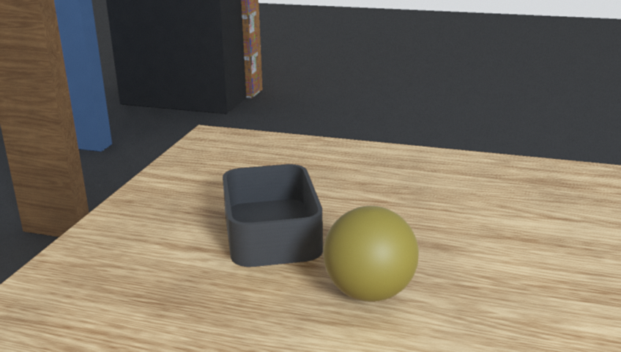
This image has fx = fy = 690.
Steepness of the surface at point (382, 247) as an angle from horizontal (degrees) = 51°
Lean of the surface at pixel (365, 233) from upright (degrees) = 54°
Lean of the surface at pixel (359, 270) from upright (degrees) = 12°
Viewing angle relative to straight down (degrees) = 65°
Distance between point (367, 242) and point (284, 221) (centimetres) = 8 cm
